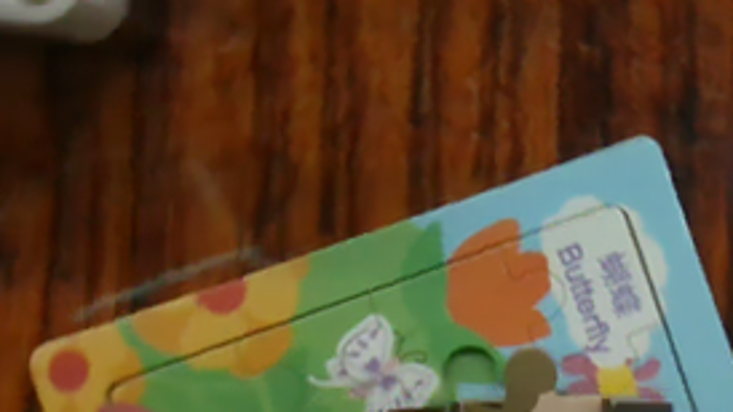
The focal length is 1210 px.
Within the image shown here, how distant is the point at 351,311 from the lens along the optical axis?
280 millimetres

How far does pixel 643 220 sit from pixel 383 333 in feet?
0.212

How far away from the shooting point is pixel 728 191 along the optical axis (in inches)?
10.97

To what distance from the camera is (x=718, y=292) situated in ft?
0.918

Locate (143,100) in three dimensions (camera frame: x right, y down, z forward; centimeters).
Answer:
(-5.0, -2.4, 28.5)

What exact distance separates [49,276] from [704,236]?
0.149 meters

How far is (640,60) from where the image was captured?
0.914ft

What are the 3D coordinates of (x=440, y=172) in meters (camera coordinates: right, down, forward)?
(0.017, -0.008, 0.282)

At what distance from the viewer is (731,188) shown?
0.913 ft

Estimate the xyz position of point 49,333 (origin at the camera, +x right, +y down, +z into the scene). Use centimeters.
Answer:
(-6.9, 2.7, 28.8)

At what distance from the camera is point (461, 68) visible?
0.281 metres

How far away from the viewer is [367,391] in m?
0.280

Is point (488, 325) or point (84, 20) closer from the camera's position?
point (84, 20)

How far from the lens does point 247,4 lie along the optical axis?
0.283m

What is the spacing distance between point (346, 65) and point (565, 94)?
5.2cm

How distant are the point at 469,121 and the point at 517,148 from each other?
13 mm

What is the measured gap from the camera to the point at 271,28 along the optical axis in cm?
28.3

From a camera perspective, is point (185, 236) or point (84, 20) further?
point (185, 236)

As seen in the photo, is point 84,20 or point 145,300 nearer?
point 84,20

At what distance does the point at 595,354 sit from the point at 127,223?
0.361 feet

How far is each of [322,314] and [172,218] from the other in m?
0.040
